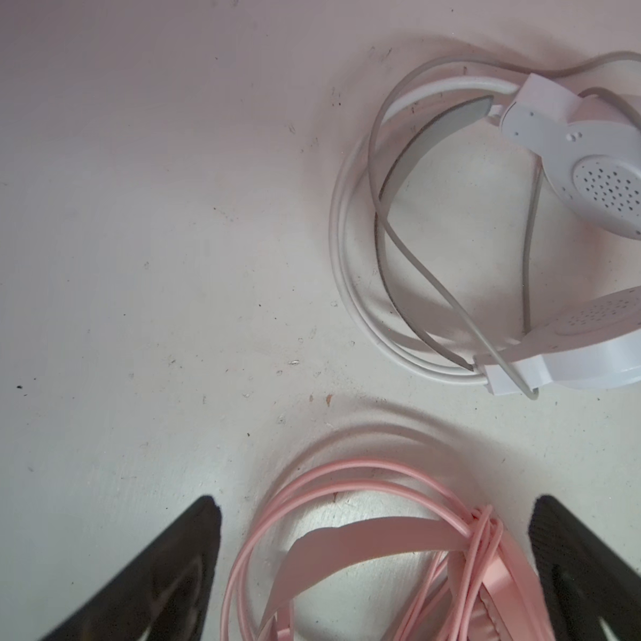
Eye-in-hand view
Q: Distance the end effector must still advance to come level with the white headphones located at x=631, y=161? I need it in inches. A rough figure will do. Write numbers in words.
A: Six inches.
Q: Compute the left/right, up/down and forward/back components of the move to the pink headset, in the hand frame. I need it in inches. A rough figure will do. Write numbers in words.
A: Right by one inch, down by zero inches, back by one inch.
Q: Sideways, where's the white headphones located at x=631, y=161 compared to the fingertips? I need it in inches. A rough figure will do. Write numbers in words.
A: Right by six inches.
